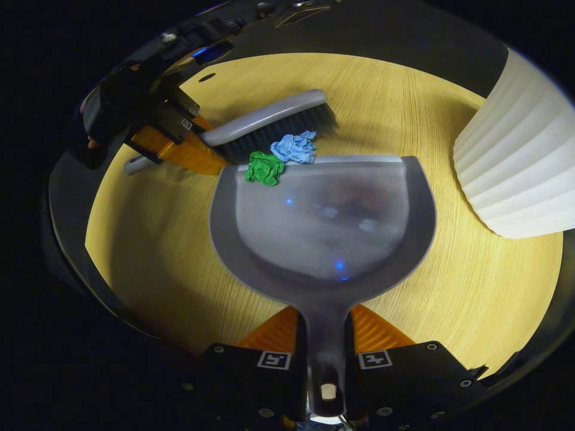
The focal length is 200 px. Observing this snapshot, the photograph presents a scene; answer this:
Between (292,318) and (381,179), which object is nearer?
(292,318)

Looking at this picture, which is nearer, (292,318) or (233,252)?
(292,318)

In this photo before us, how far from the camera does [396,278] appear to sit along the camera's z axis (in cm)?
11.7

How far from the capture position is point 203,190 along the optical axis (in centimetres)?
22.3

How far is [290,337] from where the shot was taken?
0.09 meters

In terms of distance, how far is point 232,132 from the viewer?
16.0cm

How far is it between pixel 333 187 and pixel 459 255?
0.15 meters

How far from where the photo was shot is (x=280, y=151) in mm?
181

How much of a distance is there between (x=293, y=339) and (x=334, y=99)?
12.34 inches

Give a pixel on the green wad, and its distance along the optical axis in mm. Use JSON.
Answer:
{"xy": [263, 168], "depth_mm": 184}

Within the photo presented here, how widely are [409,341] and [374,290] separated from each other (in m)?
0.06

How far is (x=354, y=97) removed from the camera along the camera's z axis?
222 millimetres

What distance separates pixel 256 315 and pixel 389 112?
12.77 inches

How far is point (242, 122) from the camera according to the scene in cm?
15.8

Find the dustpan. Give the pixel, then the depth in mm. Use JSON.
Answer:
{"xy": [326, 221], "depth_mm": 172}

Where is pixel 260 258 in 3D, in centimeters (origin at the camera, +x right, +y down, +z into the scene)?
(-2.5, 4.4, 17.1)

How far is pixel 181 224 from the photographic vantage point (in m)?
0.22

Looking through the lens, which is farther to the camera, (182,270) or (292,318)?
(182,270)

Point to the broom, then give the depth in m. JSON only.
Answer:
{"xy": [272, 120], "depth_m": 0.158}

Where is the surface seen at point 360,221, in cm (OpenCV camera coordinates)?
(6.6, 0.6, 16.5)

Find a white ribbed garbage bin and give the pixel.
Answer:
[527,161]
